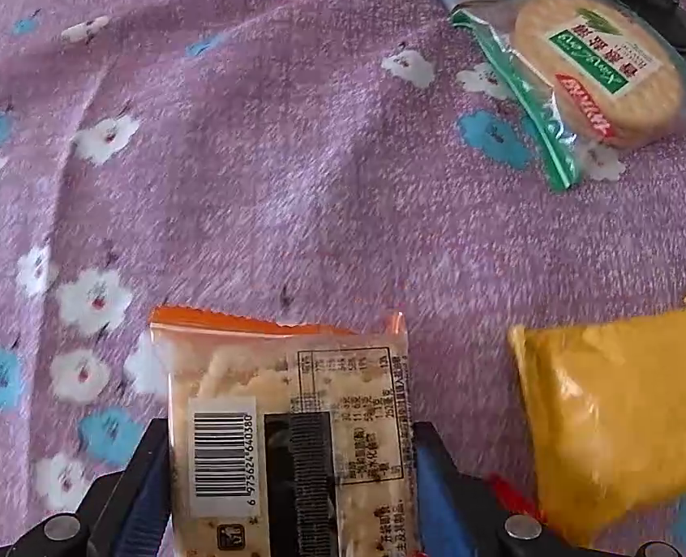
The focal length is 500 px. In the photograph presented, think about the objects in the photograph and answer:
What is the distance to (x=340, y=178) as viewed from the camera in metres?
0.152

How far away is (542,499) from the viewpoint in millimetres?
108

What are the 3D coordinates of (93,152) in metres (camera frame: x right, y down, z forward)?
(-0.092, -0.049, 0.166)

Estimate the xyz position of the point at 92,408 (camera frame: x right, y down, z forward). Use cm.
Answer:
(-7.5, 3.9, 13.4)

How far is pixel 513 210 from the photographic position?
150 mm

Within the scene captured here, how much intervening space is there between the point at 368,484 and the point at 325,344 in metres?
0.034

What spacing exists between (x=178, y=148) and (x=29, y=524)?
13.6 centimetres

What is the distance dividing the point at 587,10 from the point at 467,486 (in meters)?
0.193

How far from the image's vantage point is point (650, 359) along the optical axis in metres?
0.110

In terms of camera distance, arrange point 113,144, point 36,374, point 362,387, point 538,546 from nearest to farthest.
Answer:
point 538,546, point 362,387, point 36,374, point 113,144

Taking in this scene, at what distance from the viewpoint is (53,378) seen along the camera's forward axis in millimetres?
137

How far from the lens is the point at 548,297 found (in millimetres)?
140

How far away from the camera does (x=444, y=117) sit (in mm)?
165

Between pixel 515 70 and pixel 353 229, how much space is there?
3.53 inches

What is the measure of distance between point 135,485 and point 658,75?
22.1 centimetres

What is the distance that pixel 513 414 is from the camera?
12.9cm

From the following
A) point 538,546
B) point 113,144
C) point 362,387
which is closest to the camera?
point 538,546

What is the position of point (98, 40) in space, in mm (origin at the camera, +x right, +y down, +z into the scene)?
(-107, -110, 187)

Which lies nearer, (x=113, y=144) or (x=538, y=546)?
(x=538, y=546)

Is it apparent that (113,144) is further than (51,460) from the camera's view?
Yes

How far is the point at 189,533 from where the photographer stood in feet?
0.304

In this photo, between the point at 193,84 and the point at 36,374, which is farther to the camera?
the point at 193,84

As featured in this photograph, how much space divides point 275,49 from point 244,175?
5.8 centimetres
